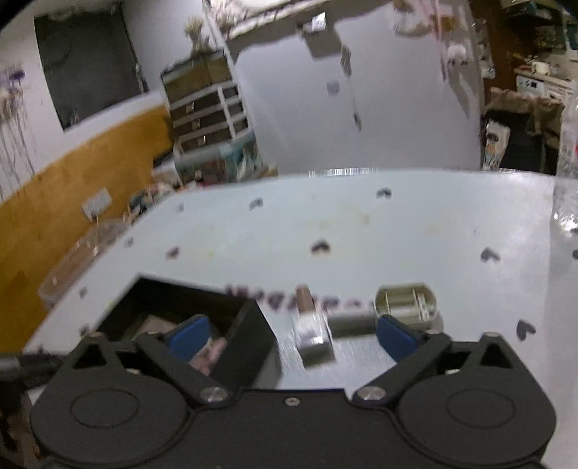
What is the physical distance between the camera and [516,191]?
0.347 m

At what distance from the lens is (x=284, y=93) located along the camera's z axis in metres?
1.133

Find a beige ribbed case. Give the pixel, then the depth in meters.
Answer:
(404, 301), 0.238 meters

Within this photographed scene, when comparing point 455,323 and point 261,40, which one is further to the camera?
point 261,40

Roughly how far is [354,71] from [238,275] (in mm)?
1055

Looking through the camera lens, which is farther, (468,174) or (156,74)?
(156,74)

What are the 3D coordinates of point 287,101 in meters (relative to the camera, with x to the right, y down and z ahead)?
(-0.036, -0.714, 1.157)

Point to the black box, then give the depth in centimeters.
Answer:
[249, 342], 22.8 centimeters

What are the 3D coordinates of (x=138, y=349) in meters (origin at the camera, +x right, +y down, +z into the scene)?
(-0.052, 0.033, 0.074)

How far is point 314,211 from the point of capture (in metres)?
0.458

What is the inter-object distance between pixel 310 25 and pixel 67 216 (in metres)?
1.370

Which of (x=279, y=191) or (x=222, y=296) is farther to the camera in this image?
(x=279, y=191)

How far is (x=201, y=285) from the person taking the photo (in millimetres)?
380

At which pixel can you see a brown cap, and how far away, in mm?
(305,299), 289 mm

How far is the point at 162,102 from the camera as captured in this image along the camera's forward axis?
132.4 cm

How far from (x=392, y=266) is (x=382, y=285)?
3.5 centimetres

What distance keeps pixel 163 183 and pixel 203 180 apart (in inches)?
11.44

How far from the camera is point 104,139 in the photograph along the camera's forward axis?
3.362 ft

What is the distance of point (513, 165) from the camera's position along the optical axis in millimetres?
806

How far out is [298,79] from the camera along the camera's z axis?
1.064 meters
